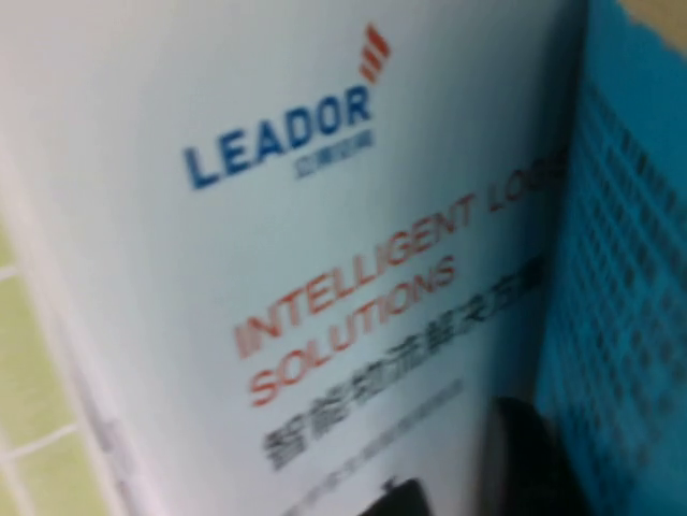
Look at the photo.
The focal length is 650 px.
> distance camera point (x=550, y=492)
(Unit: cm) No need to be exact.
8 cm.
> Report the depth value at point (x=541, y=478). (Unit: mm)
85 mm.
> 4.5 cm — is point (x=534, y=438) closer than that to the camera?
Nope.
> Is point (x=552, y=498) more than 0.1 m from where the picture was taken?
Nope.
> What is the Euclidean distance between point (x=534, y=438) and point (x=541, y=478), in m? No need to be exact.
0.01 m.
